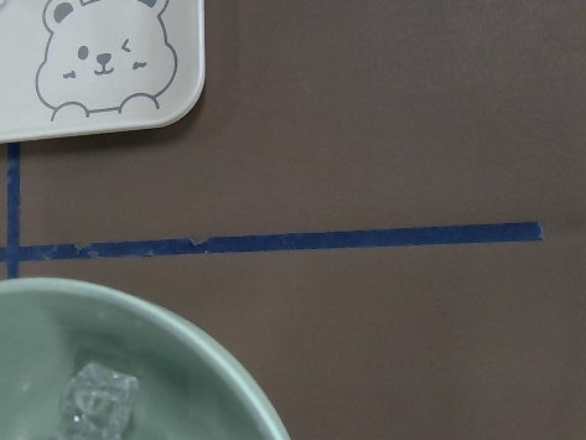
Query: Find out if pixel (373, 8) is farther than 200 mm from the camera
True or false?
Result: True.
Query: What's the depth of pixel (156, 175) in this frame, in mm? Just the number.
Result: 360
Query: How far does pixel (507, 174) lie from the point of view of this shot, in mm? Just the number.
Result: 317
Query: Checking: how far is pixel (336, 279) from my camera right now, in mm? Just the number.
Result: 331
